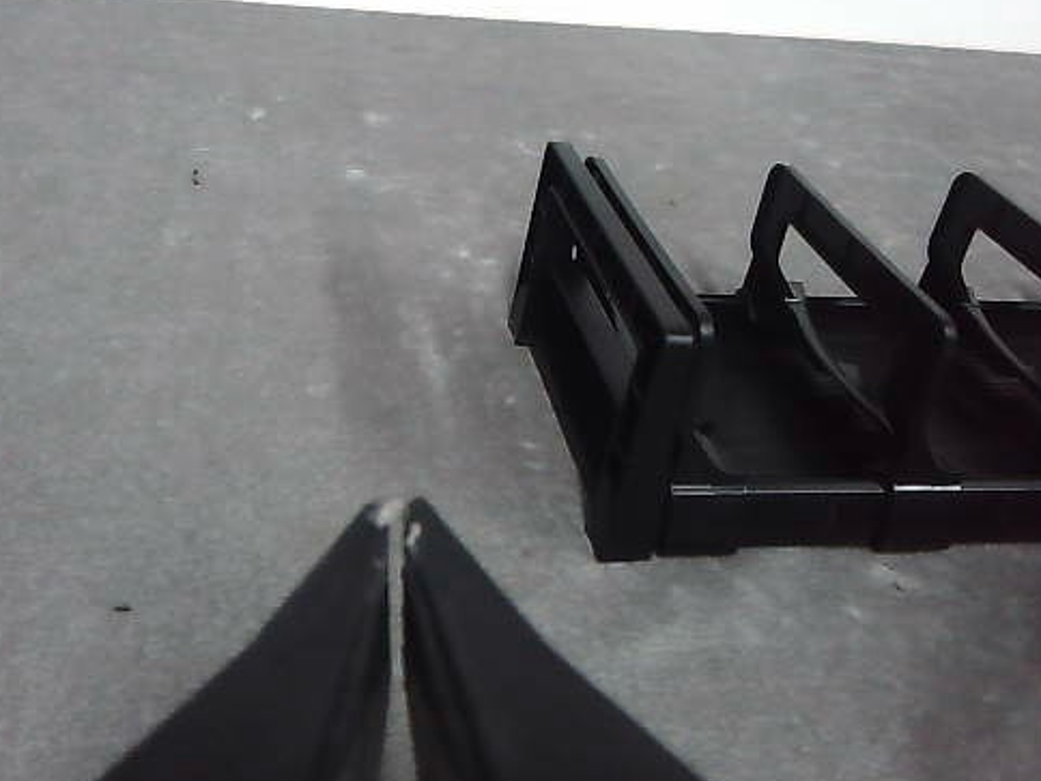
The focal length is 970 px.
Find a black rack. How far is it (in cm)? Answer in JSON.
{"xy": [885, 416], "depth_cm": 29.7}
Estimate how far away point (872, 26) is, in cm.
75.1
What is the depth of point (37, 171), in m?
0.450
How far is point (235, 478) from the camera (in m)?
0.295
